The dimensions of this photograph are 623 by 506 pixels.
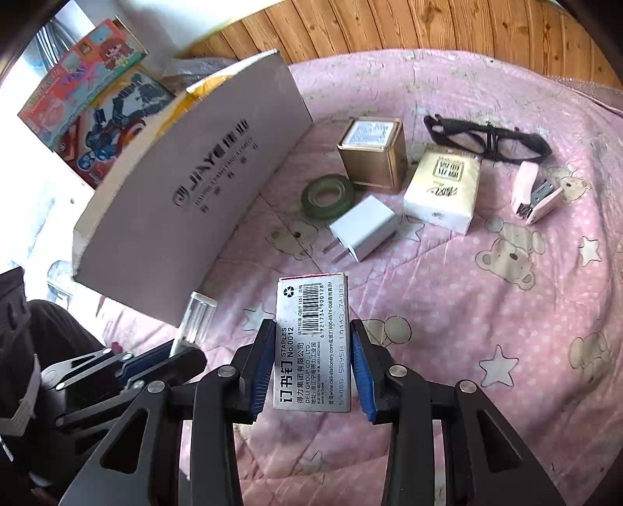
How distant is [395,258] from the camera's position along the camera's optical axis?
0.542ft

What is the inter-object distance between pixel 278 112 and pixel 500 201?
24.1 centimetres

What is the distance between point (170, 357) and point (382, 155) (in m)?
0.198

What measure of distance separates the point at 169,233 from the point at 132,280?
0.170 feet

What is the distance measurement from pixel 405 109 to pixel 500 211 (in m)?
0.186

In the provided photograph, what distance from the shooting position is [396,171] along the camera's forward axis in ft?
0.565

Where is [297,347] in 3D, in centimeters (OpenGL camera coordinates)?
(-0.7, -3.9, -10.8)

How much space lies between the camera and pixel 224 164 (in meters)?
0.196

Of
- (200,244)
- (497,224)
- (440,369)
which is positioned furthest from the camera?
(200,244)

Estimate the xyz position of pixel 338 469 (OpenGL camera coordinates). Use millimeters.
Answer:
(17, -130, -109)

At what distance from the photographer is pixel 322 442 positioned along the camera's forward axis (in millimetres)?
122

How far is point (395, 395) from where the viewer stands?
0.068 meters

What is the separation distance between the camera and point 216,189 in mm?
199

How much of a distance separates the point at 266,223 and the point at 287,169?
77 mm

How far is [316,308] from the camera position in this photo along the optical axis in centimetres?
11.3

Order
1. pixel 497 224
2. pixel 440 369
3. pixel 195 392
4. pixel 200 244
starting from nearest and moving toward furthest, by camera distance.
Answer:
pixel 195 392, pixel 440 369, pixel 497 224, pixel 200 244

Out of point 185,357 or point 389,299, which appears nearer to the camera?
point 185,357

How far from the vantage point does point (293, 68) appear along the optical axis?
0.479 m

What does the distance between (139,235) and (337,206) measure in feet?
0.539

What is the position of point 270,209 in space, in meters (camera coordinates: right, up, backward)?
(-0.041, 0.055, -0.235)

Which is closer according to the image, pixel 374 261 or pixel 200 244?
pixel 374 261

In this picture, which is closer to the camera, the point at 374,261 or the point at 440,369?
the point at 440,369

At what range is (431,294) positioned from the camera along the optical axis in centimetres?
14.4
